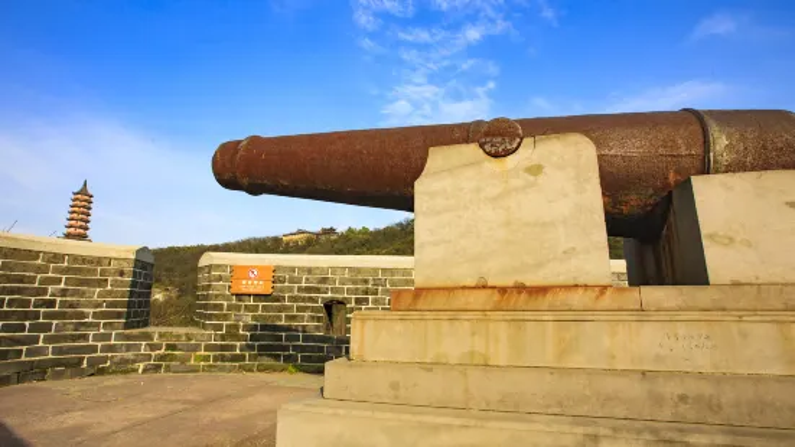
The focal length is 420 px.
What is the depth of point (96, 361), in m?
6.457
